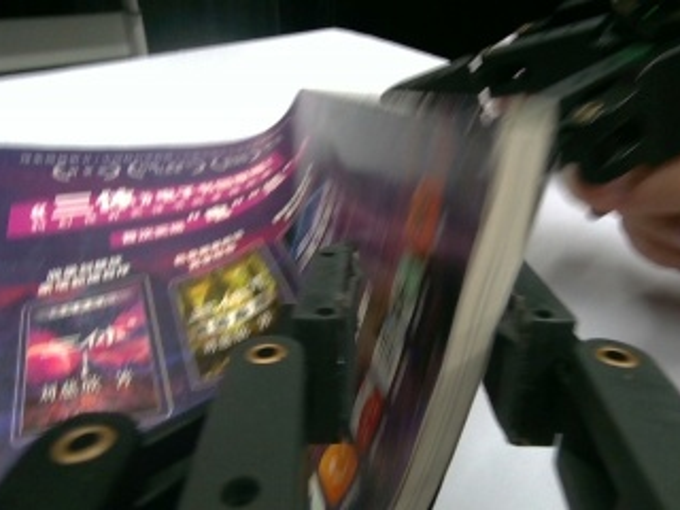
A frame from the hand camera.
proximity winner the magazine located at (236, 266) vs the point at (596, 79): The point at (596, 79).
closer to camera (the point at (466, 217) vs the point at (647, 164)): The point at (466, 217).
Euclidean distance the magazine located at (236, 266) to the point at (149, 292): 3.5 cm.
